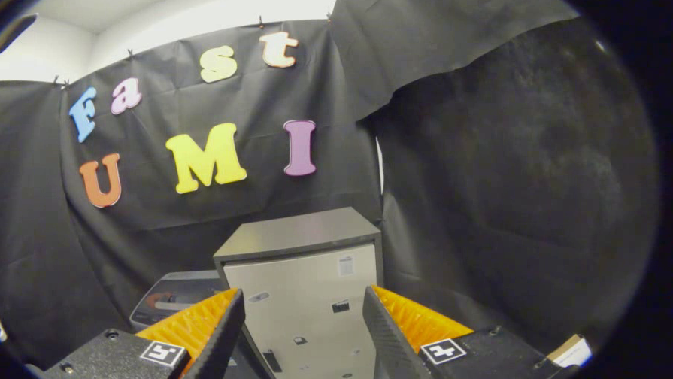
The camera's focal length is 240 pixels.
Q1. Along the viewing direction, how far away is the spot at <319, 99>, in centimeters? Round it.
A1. 95

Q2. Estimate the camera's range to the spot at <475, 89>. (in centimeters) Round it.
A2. 47

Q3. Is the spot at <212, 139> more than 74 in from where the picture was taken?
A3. no

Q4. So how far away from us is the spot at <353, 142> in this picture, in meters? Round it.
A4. 0.98

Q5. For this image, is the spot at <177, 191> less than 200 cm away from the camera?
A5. yes

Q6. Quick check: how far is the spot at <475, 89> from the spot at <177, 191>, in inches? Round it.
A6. 43

